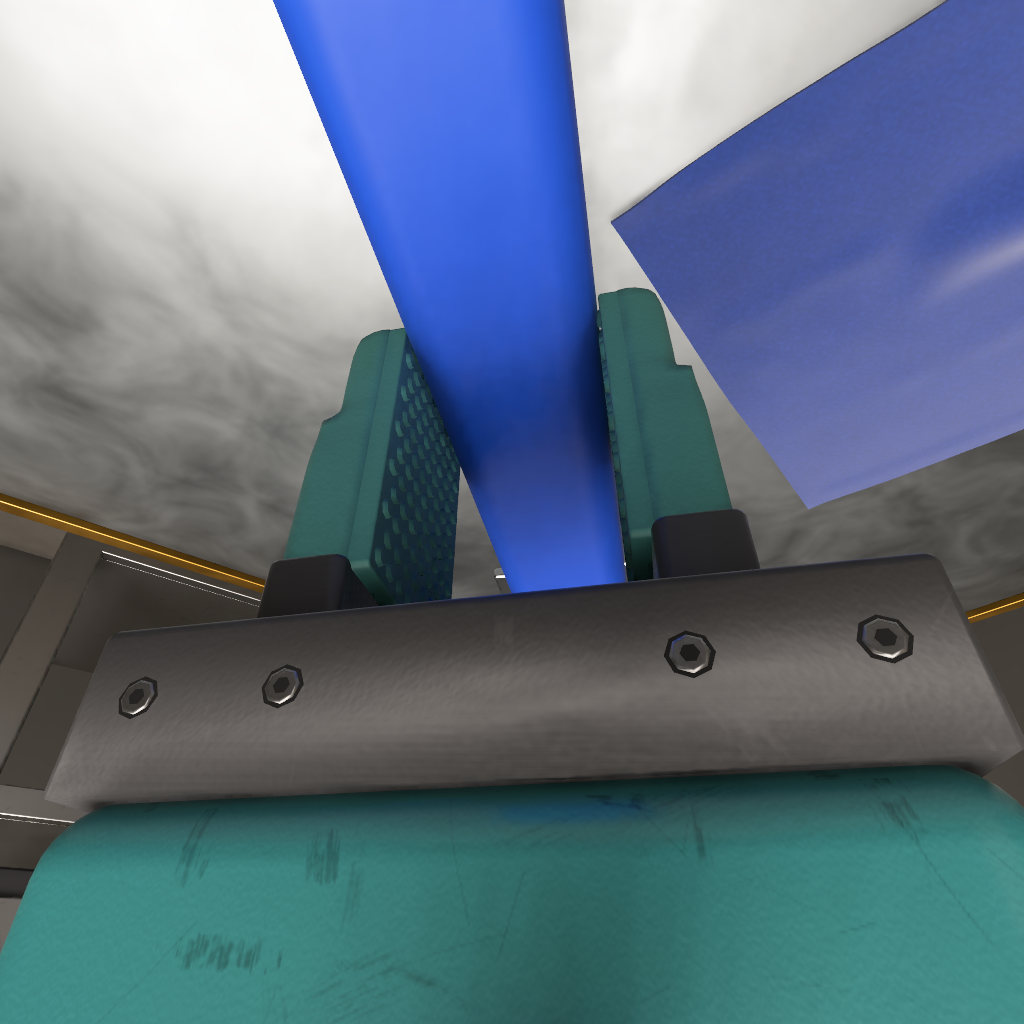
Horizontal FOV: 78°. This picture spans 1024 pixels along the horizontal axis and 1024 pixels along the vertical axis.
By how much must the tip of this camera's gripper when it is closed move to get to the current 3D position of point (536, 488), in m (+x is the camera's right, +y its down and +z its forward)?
(0.004, 0.020, 0.009)

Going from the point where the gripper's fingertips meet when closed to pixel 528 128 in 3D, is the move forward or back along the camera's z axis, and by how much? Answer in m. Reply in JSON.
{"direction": "back", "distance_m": 0.048}

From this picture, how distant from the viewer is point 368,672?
2.67 inches

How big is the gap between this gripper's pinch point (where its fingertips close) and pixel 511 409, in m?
0.01

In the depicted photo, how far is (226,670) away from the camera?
7.2cm

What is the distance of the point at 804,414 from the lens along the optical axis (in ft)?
1.10

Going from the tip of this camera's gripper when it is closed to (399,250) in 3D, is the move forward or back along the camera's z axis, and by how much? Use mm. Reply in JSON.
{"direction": "back", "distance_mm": 35}

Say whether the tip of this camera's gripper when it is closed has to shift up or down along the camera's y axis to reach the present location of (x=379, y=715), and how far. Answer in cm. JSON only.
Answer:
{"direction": "down", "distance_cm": 4.6}

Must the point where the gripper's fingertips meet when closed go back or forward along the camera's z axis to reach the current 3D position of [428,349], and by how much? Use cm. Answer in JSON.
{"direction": "back", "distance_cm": 2.0}

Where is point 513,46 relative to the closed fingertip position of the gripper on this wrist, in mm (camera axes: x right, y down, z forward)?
(-1, -28, -55)

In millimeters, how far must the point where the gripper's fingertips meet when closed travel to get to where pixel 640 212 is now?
157

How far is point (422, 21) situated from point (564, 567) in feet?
0.39

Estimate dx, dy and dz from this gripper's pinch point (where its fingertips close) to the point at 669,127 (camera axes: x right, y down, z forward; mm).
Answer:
(54, -111, 96)

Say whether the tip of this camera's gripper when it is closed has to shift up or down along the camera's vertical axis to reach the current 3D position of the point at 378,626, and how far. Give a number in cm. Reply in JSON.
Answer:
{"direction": "down", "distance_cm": 3.8}

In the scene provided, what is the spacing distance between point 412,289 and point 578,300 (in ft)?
0.09

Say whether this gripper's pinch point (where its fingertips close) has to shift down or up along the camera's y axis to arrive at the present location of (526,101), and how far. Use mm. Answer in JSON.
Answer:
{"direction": "up", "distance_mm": 25}

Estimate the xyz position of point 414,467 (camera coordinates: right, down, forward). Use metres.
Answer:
(-0.017, -0.008, 0.110)

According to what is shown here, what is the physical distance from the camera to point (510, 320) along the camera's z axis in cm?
10.3

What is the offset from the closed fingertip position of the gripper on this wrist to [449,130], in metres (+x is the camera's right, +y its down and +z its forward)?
(-0.010, -0.023, -0.048)

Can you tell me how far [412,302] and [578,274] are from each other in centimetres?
2.7
